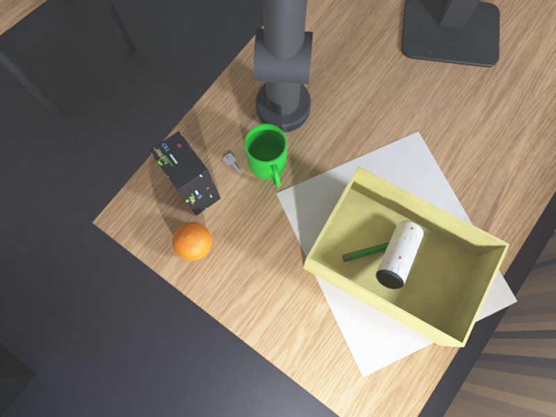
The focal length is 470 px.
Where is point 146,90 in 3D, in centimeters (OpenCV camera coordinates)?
(-49.9, -45.2, 177.6)

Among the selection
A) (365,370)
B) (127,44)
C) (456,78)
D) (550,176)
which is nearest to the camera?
(365,370)

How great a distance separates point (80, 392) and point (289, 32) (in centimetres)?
131.6

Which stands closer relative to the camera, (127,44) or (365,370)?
(365,370)

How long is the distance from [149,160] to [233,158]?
18.1 centimetres

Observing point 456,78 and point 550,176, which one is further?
point 456,78

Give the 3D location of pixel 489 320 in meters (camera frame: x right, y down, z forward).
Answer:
(0.699, 0.371, 1.538)

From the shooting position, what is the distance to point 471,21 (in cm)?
107.5

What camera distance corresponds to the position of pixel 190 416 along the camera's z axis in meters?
1.47

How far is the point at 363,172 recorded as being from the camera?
868 mm

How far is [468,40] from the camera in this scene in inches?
41.79

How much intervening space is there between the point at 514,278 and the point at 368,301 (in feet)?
3.07

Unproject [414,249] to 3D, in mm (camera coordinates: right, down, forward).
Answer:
(255, 77, 870)

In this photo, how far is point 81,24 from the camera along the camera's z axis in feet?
6.09

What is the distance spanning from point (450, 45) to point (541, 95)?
228mm

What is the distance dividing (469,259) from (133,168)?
120.7 centimetres

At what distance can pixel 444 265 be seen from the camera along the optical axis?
3.053 feet

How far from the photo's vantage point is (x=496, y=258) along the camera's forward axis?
0.83 meters

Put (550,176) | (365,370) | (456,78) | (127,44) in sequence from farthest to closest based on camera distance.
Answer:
(127,44) > (456,78) > (550,176) > (365,370)

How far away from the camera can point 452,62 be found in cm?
105.0

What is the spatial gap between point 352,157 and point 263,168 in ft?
0.68

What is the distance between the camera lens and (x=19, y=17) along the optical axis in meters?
1.34

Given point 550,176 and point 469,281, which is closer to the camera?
point 469,281
